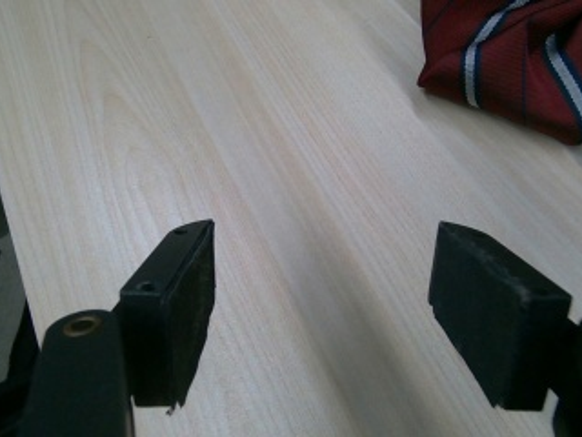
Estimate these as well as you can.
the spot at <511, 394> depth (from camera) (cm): 7.1
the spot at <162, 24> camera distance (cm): 21.0
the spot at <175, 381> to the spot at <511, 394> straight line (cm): 6.1
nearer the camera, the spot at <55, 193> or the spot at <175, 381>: spot at <175, 381>
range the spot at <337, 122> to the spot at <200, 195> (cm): 6.9
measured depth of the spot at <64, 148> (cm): 19.6
